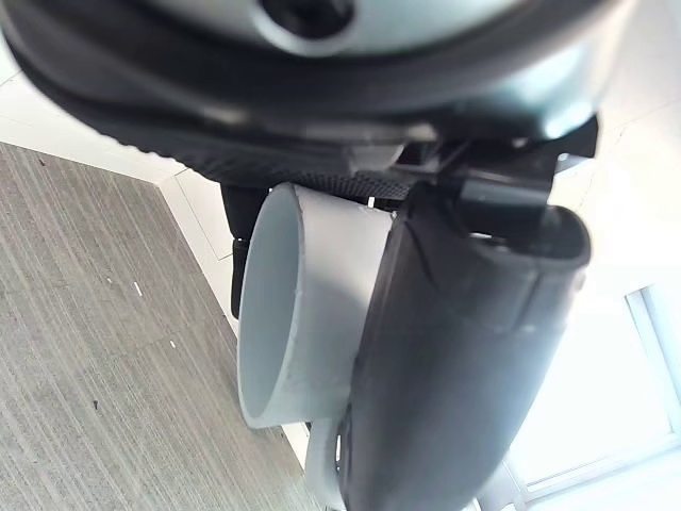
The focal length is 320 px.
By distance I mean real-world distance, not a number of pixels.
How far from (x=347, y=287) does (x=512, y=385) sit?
0.046m

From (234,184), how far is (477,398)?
0.108 metres

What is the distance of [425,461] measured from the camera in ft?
0.222

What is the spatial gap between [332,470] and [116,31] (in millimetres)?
101

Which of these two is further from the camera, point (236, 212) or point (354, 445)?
point (236, 212)

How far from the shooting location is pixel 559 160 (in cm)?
6.3

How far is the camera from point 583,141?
64mm

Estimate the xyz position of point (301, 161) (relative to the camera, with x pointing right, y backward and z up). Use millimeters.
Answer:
(-10, -61, 20)

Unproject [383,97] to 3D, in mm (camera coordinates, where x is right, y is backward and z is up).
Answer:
(4, -48, 25)

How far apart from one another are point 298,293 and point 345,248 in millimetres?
20

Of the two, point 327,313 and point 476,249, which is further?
point 327,313

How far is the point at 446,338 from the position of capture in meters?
0.058

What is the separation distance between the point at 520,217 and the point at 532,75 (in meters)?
0.024

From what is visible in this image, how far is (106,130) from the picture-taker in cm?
5.6

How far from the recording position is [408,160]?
64 millimetres

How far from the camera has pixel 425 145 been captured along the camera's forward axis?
2.27 inches

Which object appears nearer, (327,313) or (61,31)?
(61,31)

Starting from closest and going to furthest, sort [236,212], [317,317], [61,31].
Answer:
[61,31]
[317,317]
[236,212]

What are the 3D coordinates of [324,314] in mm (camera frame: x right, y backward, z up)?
(-8, -86, -12)

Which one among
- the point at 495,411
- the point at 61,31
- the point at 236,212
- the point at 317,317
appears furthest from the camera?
the point at 236,212

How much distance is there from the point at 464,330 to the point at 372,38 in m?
0.047

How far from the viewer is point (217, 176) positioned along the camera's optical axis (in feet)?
0.343

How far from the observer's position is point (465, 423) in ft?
0.209
